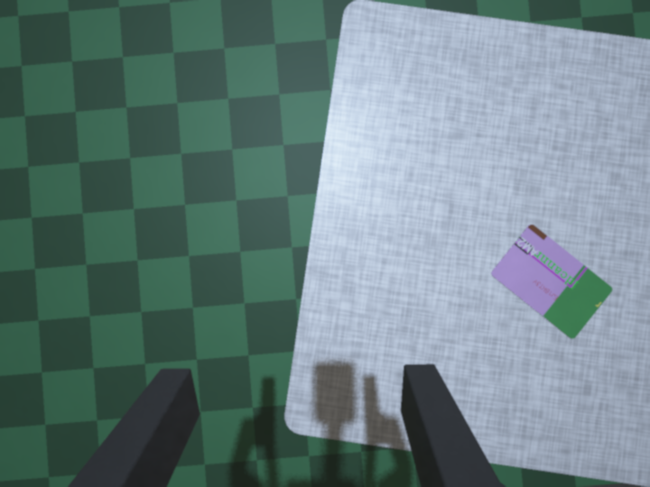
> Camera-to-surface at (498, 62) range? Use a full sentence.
Relative to the camera, the surface at (498, 62) sits at a depth of 25.7 centimetres.
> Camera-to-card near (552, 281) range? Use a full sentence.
Relative to the camera, the card near (552, 281) sits at a depth of 25.2 centimetres.
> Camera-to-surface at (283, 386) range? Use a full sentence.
Relative to the camera, the surface at (283, 386) sits at a depth of 25.4 centimetres.
